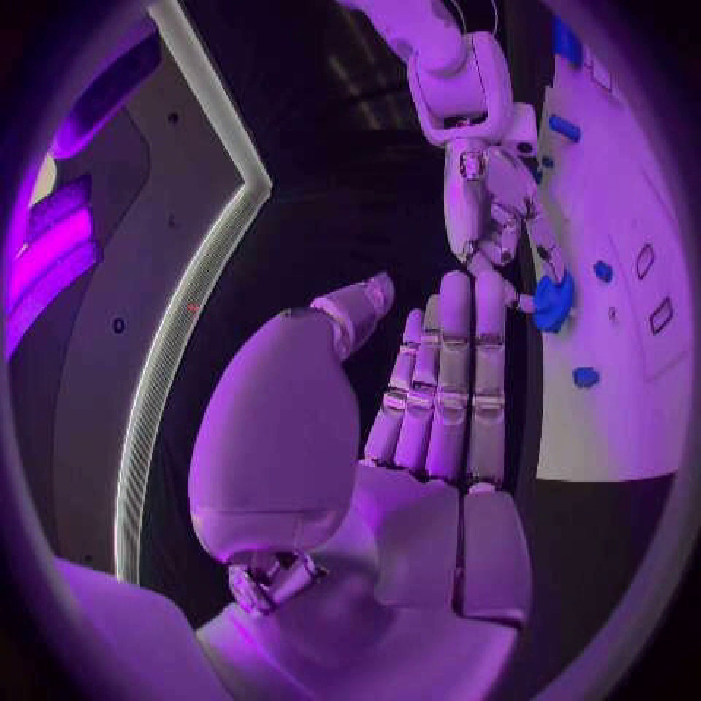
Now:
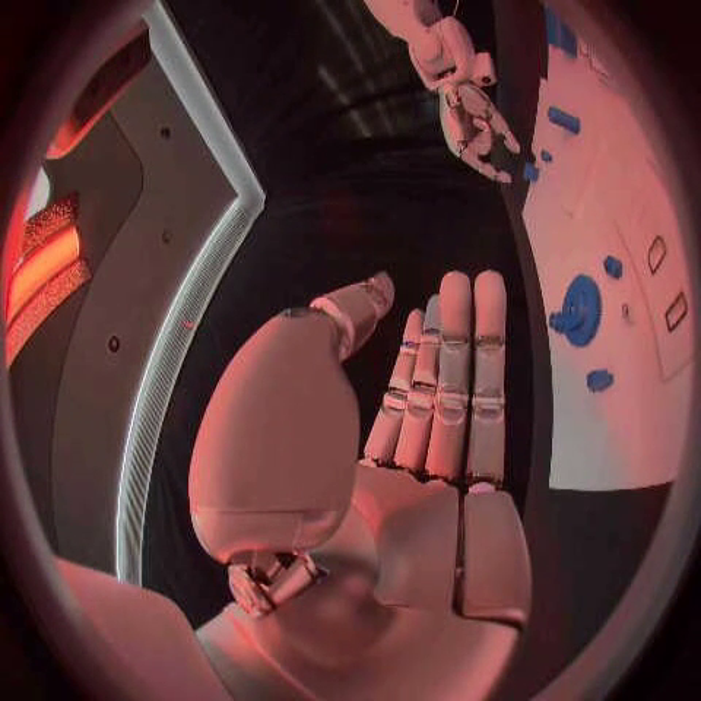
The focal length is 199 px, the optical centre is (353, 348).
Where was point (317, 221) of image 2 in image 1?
[323, 211]
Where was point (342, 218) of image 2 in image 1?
[348, 209]
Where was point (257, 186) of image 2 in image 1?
[264, 173]
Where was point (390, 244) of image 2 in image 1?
[395, 238]
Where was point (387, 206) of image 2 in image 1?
[393, 200]
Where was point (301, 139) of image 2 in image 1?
[309, 128]
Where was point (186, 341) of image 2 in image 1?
[190, 324]
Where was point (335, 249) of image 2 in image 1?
[340, 239]
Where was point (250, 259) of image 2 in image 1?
[255, 245]
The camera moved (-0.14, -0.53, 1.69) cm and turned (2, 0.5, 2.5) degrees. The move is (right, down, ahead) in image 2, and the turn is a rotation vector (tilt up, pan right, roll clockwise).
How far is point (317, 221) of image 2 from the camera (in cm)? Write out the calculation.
Match in image 1: (323, 211)
Lens distortion: too large to triangulate
Estimated depth ~ 100.1 cm
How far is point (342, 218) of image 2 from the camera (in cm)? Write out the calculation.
Match in image 1: (348, 209)
Lens distortion: too large to triangulate
Estimated depth ~ 94.5 cm
